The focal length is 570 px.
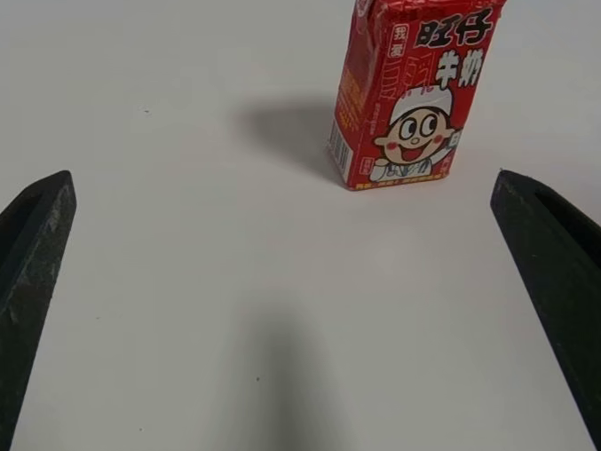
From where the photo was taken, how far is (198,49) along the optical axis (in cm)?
31.9

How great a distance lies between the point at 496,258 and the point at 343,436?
0.319 ft

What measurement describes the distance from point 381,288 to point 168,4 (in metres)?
0.238

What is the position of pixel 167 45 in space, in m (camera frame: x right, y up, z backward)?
(-0.077, 0.104, -0.320)

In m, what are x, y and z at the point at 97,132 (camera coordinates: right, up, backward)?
(-0.099, 0.045, -0.266)

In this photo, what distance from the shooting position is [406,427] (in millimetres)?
188

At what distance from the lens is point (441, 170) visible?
0.256 metres

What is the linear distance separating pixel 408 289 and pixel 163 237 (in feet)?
0.319

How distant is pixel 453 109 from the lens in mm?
231

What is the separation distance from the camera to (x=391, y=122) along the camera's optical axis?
0.742ft

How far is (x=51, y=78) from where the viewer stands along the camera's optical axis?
292 millimetres

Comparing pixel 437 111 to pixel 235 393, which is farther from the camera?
pixel 437 111

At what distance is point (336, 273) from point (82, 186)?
0.381 ft

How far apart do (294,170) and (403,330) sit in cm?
8.8

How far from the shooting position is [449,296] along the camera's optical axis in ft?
0.728

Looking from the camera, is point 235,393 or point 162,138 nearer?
point 235,393

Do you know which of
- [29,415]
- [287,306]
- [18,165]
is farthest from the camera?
[18,165]

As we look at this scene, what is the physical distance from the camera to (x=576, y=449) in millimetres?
189

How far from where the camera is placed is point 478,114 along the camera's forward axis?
298 mm

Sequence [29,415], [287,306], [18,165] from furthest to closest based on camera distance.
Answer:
1. [18,165]
2. [287,306]
3. [29,415]

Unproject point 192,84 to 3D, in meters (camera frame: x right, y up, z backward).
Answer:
(-0.058, 0.075, -0.296)

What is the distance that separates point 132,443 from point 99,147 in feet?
0.459

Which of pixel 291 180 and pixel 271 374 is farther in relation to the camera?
pixel 291 180
